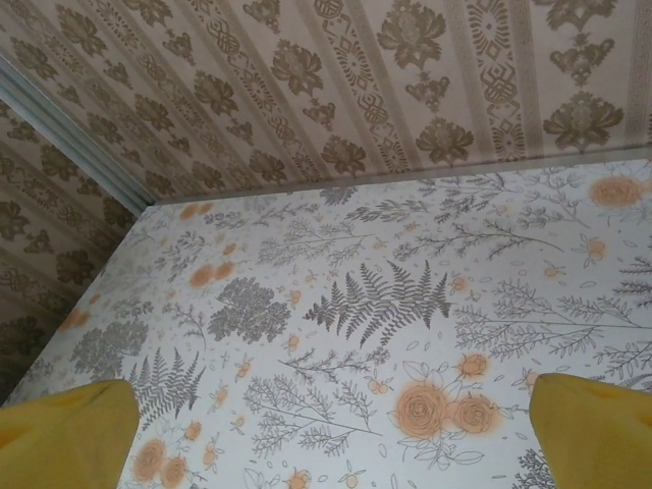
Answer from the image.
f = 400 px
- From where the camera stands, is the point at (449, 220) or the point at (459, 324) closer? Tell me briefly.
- The closer one is the point at (459, 324).
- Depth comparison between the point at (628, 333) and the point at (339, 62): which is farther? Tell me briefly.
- Looks like the point at (339, 62).
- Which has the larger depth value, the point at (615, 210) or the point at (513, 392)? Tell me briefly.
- That's the point at (615, 210).
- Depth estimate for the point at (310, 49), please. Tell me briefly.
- Maybe 43.9 cm.
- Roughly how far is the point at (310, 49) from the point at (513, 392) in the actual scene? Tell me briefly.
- Approximately 39.2 cm.
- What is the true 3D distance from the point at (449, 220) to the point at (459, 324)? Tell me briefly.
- Around 12.5 cm.
